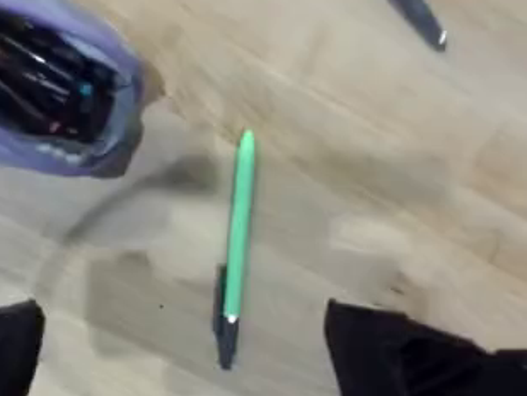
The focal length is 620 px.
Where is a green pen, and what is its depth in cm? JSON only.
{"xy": [231, 272], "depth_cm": 37.9}
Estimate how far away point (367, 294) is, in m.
0.39
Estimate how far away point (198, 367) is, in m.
0.40
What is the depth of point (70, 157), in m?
0.30
